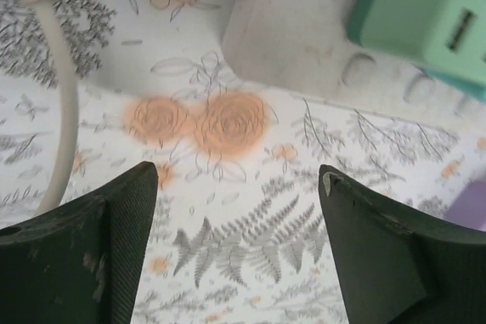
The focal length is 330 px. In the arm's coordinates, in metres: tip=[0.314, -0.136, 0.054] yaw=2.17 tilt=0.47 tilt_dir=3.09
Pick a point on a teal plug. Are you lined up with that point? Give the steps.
Teal plug: pixel (447, 27)
Spot straight below the gripper: (213, 123)
Gap right in the picture ≈ 0.058 m
Gap up in the picture ≈ 0.066 m
Picture right, in the arm's axes = (cos(yaw), sin(yaw)) = (cos(2.17), sin(2.17)) = (-0.564, 0.826)
Picture up, in the arm's axes = (-sin(yaw), cos(yaw)) = (-0.826, -0.564)
Move = gap right · picture right + gap up · picture up = 0.058 · (-0.564, 0.826) + 0.066 · (-0.826, -0.564) = (-0.087, 0.011) m
Target = tip + move = (0.314, -0.136) + (-0.087, 0.011) = (0.227, -0.125) m
Distance to move = √((-0.087)² + 0.011²) = 0.088 m
Lined up (within 0.02 m)? 0.088 ≥ 0.02, so no
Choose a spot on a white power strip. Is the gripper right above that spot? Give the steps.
White power strip: pixel (285, 38)
Spot straight below the gripper: (213, 123)
Gap right in the picture ≈ 0.026 m
Gap up in the picture ≈ 0.054 m
Picture right, in the arm's axes = (cos(yaw), sin(yaw)) = (cos(2.17), sin(2.17)) = (-0.564, 0.826)
Picture up, in the arm's axes = (-sin(yaw), cos(yaw)) = (-0.826, -0.564)
Move = gap right · picture right + gap up · picture up = 0.026 · (-0.564, 0.826) + 0.054 · (-0.826, -0.564) = (-0.059, -0.009) m
Target = tip + move = (0.314, -0.136) + (-0.059, -0.009) = (0.255, -0.145) m
Distance to move = √((-0.059)² + (-0.009)²) = 0.060 m
Lined up (within 0.02 m)? 0.060 ≥ 0.02, so no
